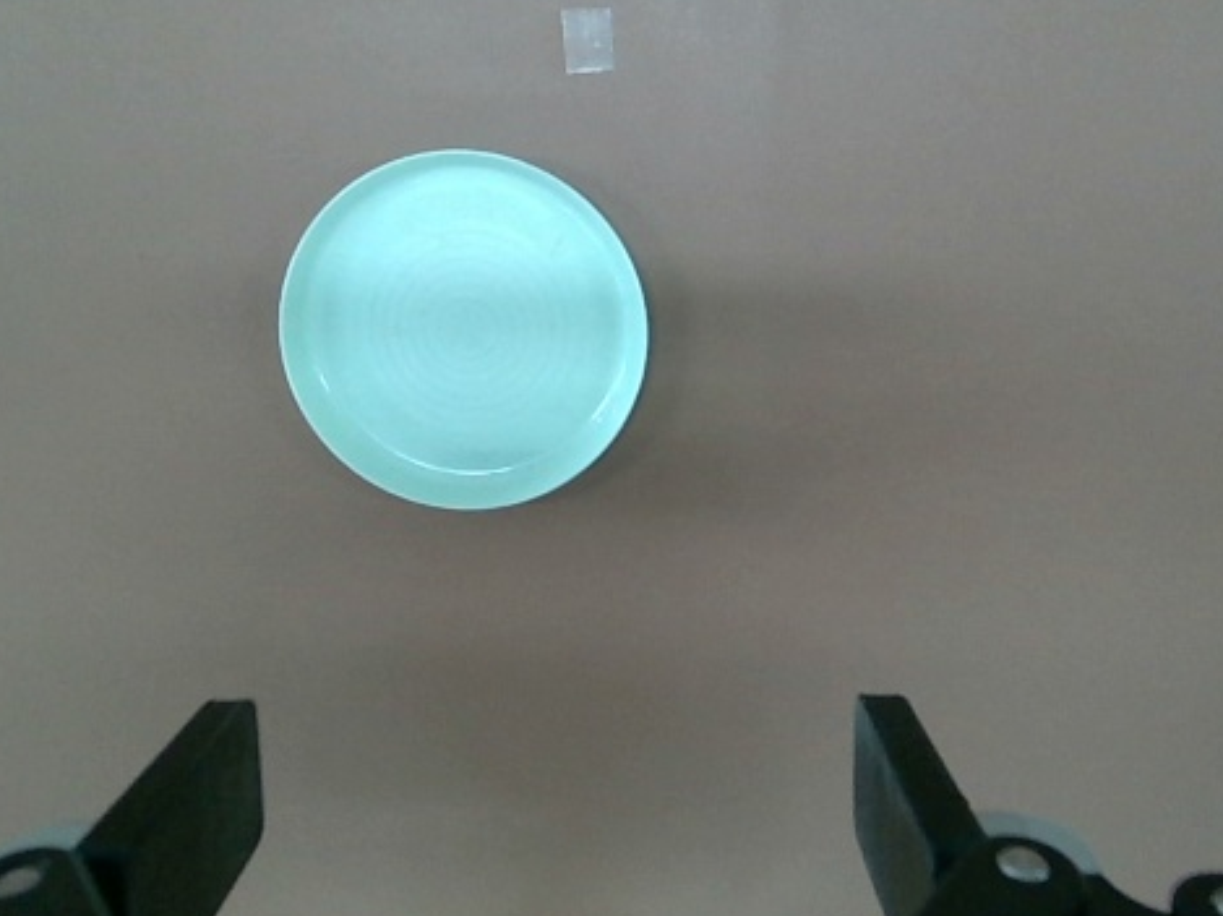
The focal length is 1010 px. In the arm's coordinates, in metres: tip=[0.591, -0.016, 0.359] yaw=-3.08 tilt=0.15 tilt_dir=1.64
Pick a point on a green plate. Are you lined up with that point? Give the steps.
Green plate: pixel (465, 311)
Going straight down, the gripper lands at: (598, 289)
Error right in the picture ≈ -0.069 m
Error up in the picture ≈ -0.011 m
Picture right, in the arm's axes = (cos(yaw), sin(yaw)) = (cos(-3.08), sin(-3.08)) = (-0.998, -0.062)
Picture up, in the arm's axes = (-sin(yaw), cos(yaw)) = (0.062, -0.998)
Move = error right × picture right + error up × picture up = -0.069 × (-0.998, -0.062) + (-0.011) × (0.062, -0.998) = (0.068, 0.015) m
New position = tip + move = (0.591, -0.016) + (0.068, 0.015) = (0.659, -0.001) m
Distance to move = √(0.068² + 0.015²) = 0.070 m
Lined up (within 0.02 m)? 0.070 ≥ 0.02, so no
